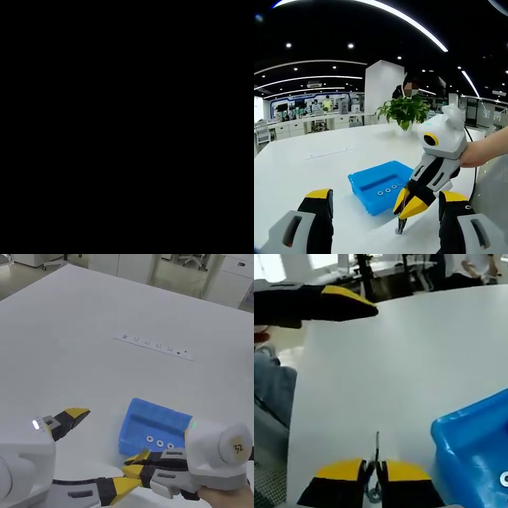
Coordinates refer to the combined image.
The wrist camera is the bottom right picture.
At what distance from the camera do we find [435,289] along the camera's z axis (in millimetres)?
1989

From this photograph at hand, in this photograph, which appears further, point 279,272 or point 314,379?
point 279,272

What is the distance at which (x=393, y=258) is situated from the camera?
3556 millimetres

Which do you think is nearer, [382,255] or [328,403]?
[328,403]

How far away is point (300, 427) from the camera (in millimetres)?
237

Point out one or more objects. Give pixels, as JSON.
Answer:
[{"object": "tweezers", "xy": [377, 452]}]

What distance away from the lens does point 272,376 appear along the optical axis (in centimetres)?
70.4

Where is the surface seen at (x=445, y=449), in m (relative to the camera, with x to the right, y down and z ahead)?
(0.047, 0.051, 0.130)

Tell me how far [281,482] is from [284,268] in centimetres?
430.1

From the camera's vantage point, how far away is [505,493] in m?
0.125

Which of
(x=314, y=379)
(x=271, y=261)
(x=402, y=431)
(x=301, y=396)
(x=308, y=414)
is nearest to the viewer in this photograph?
(x=402, y=431)

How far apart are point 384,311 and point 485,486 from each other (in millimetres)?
526

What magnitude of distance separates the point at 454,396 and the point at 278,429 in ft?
0.768

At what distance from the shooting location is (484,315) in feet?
1.412

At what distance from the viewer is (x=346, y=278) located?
0.617m

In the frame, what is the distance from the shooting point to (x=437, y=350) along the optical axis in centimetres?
33.4

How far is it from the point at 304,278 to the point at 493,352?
163.32 inches

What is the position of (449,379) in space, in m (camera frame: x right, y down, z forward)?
(0.099, -0.001, 0.266)
